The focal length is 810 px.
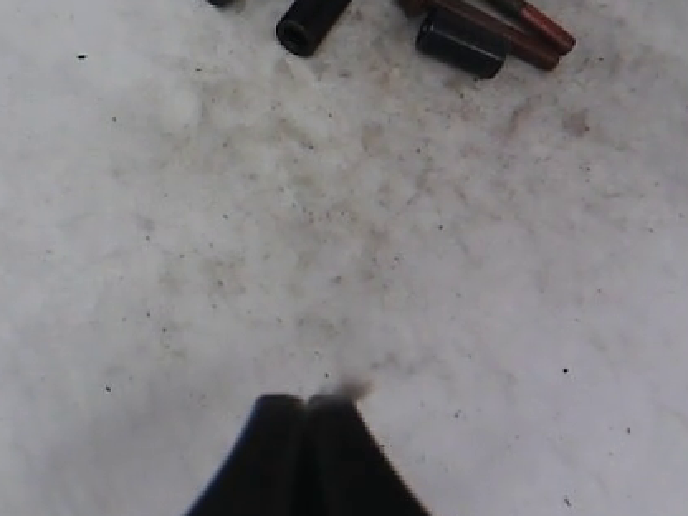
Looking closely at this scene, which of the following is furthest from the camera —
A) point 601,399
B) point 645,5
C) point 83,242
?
point 645,5

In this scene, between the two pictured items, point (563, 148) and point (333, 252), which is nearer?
point (333, 252)

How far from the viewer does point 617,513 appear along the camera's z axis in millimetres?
303

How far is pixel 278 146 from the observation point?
304mm

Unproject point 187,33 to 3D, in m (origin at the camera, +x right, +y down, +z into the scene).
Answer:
(-0.060, -0.086, 0.306)

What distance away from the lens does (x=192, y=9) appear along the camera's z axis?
1.018ft

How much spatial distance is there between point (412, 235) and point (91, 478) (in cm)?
14.2

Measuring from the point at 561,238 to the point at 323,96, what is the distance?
11.0cm

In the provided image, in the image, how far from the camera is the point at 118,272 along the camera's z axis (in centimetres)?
27.2

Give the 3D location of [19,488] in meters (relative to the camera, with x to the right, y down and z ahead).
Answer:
(-0.098, 0.069, 0.244)

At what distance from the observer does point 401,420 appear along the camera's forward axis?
288mm

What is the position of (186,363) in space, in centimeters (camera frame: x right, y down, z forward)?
(-5.3, 3.5, 27.0)

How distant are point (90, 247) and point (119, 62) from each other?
7.3 cm

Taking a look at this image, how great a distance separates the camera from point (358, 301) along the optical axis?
29.6 centimetres

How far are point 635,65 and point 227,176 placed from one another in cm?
19.5

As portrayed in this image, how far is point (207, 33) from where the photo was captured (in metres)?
0.31

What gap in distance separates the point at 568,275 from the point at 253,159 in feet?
0.43

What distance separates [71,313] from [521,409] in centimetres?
16.2

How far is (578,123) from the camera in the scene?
0.35 m

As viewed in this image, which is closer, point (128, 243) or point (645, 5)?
point (128, 243)

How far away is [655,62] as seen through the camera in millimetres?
374

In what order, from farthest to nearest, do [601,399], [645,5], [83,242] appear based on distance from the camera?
[645,5] → [601,399] → [83,242]
